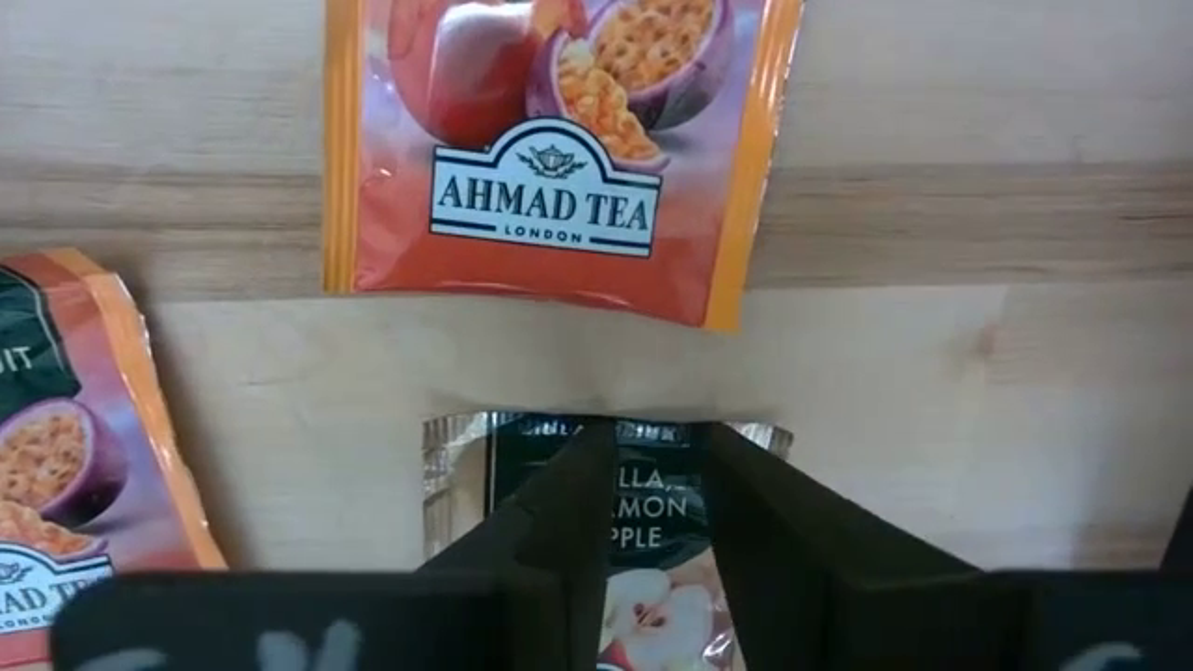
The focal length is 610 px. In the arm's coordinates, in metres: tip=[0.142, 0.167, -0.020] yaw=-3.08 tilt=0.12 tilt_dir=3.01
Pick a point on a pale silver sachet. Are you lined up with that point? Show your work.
Pale silver sachet: at (455, 489)
Going straight down, the gripper lands at: (658, 442)
Gap right in the image ≈ -0.036 m
Gap up in the image ≈ -0.007 m
Image right, in the arm's axes = (cos(yaw), sin(yaw)) = (cos(-3.08), sin(-3.08)) = (-0.998, -0.062)
Image up, in the arm's axes = (-sin(yaw), cos(yaw)) = (0.062, -0.998)
Move = gap right × image right + gap up × image up = -0.036 × (-0.998, -0.062) + (-0.007) × (0.062, -0.998) = (0.035, 0.009) m
Goal = tip + move = (0.142, 0.167) + (0.035, 0.009) = (0.177, 0.176) m
Distance to move = √(0.035² + 0.009²) = 0.036 m
Lined up (within 0.02 m)? 0.036 ≥ 0.02, so no
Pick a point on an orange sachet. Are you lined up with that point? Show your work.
Orange sachet: at (562, 140)
Going straight down, the gripper lands at: (658, 442)
Gap right in the image ≈ -0.017 m
Gap up in the image ≈ 0.052 m
Image right, in the arm's axes = (cos(yaw), sin(yaw)) = (cos(-3.08), sin(-3.08)) = (-0.998, -0.062)
Image up, in the arm's axes = (-sin(yaw), cos(yaw)) = (0.062, -0.998)
Move = gap right × image right + gap up × image up = -0.017 × (-0.998, -0.062) + 0.052 × (0.062, -0.998) = (0.020, -0.051) m
Goal = tip + move = (0.142, 0.167) + (0.020, -0.051) = (0.162, 0.116) m
Distance to move = √(0.020² + (-0.051)²) = 0.055 m
Lined up (within 0.02 m)? 0.055 ≥ 0.02, so no
